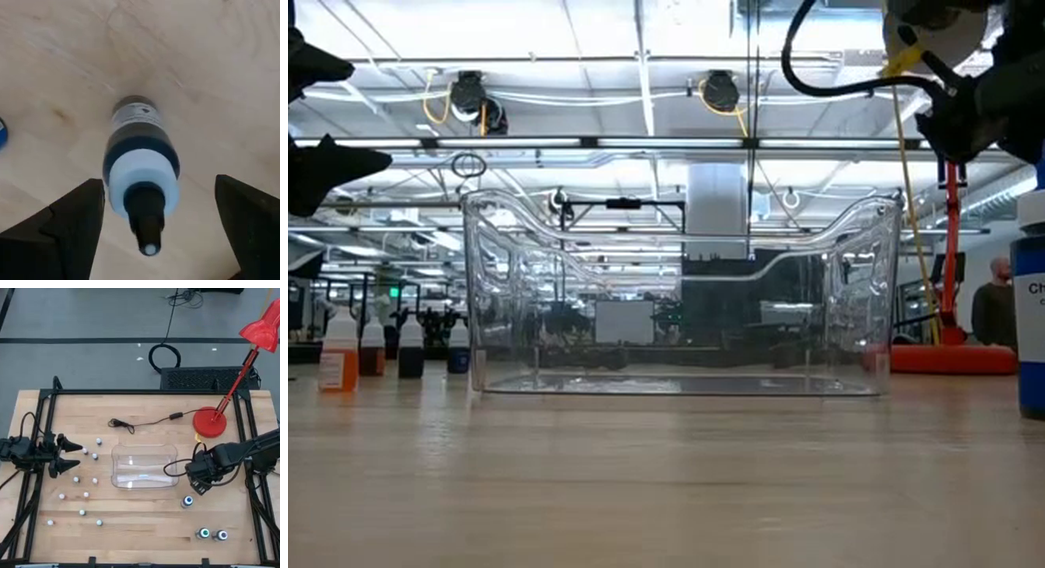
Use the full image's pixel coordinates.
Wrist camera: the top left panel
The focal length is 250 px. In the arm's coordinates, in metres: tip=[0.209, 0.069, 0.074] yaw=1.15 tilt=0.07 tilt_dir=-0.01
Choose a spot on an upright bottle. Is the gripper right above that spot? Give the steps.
Upright bottle: pixel (139, 168)
Spot straight below the gripper: (160, 184)
Gap right in the picture ≈ -0.009 m
Gap up in the picture ≈ 0.016 m
Picture right, in the arm's axes = (cos(yaw), sin(yaw)) = (cos(1.15), sin(1.15)) = (0.408, 0.913)
Picture up, in the arm's axes = (-sin(yaw), cos(yaw)) = (-0.913, 0.408)
Move = gap right × picture right + gap up × picture up = -0.009 × (0.408, 0.913) + 0.016 × (-0.913, 0.408) = (-0.018, -0.002) m
Goal = tip + move = (0.209, 0.069) + (-0.018, -0.002) = (0.191, 0.067) m
Length of the move = √((-0.018)² + (-0.002)²) = 0.018 m
Lined up (within 0.02 m)? 0.018 < 0.02, so yes
